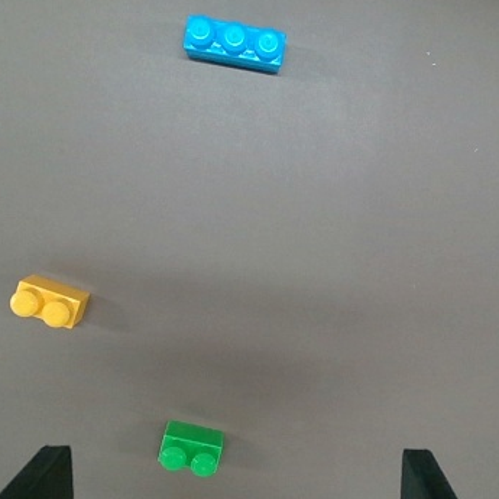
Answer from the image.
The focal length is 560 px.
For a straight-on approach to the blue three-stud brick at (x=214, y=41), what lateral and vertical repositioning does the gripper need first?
left 4.7 centimeters; up 22.7 centimeters
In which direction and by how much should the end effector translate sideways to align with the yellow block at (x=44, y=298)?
left 21.8 centimeters
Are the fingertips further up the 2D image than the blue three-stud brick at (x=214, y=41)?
no
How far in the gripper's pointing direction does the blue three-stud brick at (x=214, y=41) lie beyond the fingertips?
38.5 centimeters
